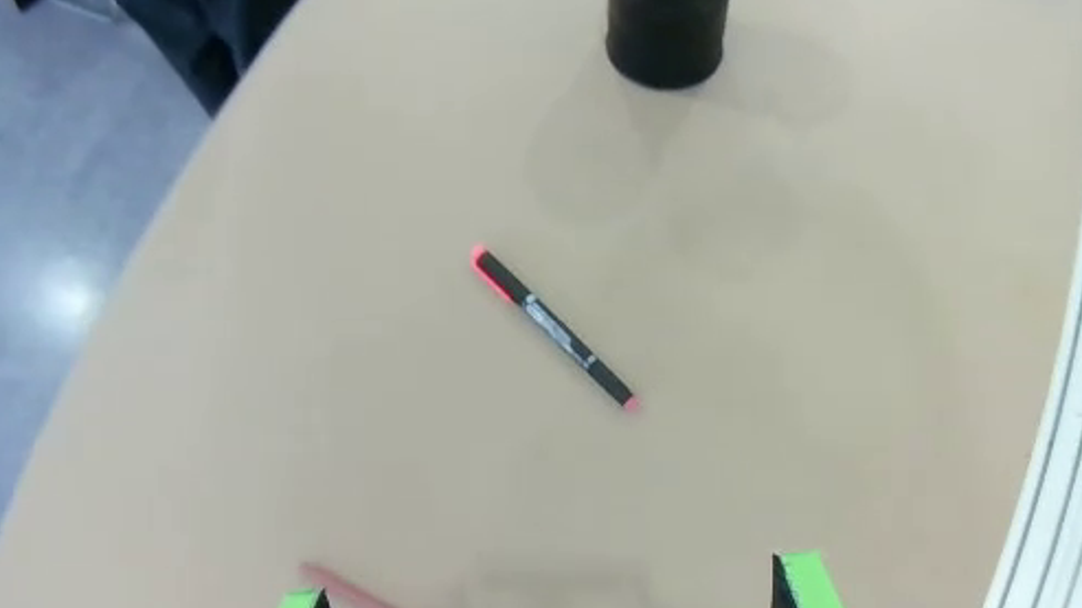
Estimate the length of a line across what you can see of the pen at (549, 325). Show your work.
Physical span ~ 13.7 cm
Endpoints: (472, 251), (635, 408)
Span in pixels = sqrt((635 - 472)**2 + (408 - 251)**2) = 226 px
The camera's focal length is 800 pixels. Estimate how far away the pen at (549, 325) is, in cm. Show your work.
Depth = focal length * physical span / span in pixels = 800 * 13.7 / 226 = 48.5 cm
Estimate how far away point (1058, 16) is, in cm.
51.1
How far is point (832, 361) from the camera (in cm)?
45.7
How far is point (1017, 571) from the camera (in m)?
0.535
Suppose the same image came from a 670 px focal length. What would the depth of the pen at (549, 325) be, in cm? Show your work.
Depth = focal length * physical span / span in pixels = 670 * 13.7 / 226 = 40.6 cm
